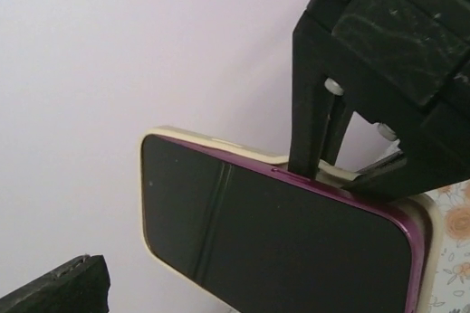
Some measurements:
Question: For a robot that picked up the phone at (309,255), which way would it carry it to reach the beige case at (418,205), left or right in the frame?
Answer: right

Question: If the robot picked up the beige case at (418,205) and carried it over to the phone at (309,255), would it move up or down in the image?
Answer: down

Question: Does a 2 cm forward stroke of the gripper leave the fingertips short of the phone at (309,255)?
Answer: yes

